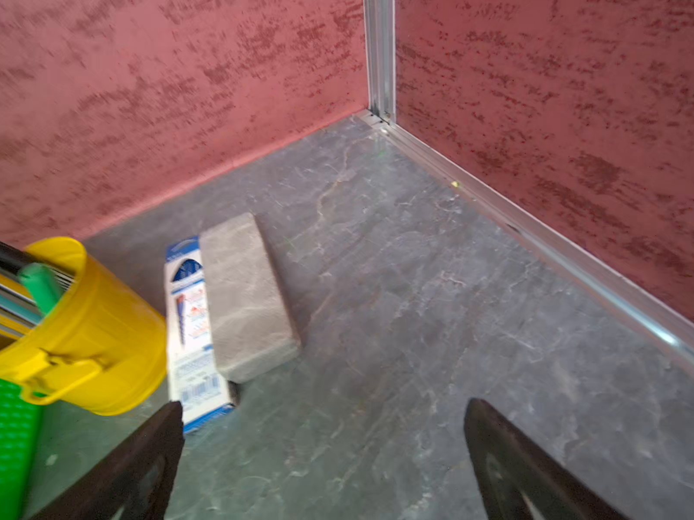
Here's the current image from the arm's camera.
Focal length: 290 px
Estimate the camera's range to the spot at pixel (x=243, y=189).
Around 15.9 inches.

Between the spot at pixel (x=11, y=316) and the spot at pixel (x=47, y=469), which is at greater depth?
The spot at pixel (x=47, y=469) lies farther out.

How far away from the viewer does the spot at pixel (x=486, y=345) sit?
It's about 9.6 inches away.

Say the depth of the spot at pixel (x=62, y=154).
13.3 inches.

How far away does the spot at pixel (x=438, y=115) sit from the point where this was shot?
Somewhere near 17.2 inches.

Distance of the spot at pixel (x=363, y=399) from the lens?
The depth is 9.0 inches.

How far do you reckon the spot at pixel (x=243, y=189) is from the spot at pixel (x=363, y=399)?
Around 12.1 inches.

